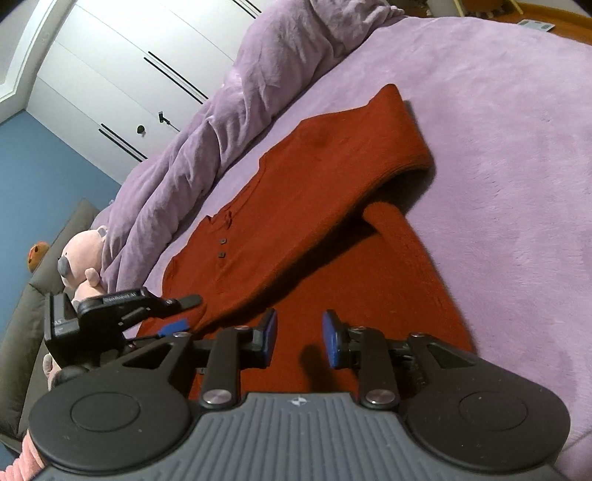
### What's the camera's distance to point <395, 152>? A rough figure will do.
19 centimeters

### What's the camera's distance to point <86, 144>? A rough figure will do.
193 centimeters

### What's the camera's distance to point <444, 231>? A rough figure will do.
14 centimeters

### What's the camera's distance to point <387, 157>? A rough figure will do.
19 centimeters

### What's the camera's distance to point <162, 41>? A rough figure will do.
146 centimeters

### What's the camera's distance to point <483, 288>? A rough figure will do.
11 centimeters

### Find the depth of point <209, 82>. A rough figure will do.
178 centimeters

